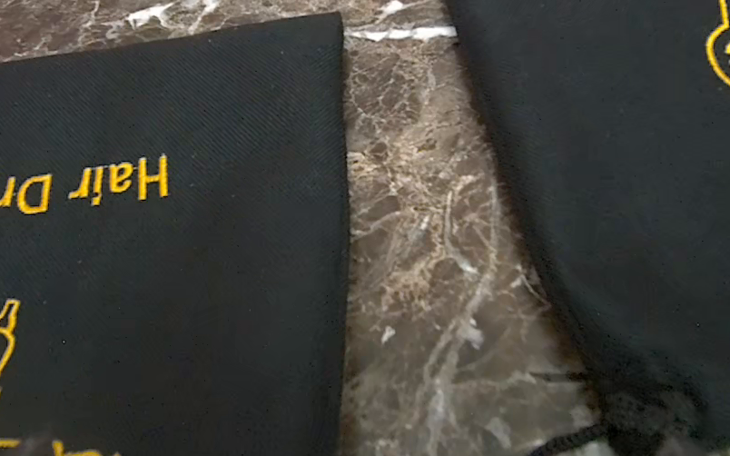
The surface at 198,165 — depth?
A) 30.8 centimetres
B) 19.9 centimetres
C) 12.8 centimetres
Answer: B
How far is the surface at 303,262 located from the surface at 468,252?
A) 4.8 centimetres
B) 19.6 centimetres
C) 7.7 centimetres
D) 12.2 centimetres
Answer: A
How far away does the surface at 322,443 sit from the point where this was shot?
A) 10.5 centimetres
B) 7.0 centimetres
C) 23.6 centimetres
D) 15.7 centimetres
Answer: D
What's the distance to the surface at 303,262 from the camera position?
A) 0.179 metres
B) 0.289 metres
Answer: A
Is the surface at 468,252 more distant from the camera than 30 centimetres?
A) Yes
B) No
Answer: B
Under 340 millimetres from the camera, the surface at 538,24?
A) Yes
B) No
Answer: A
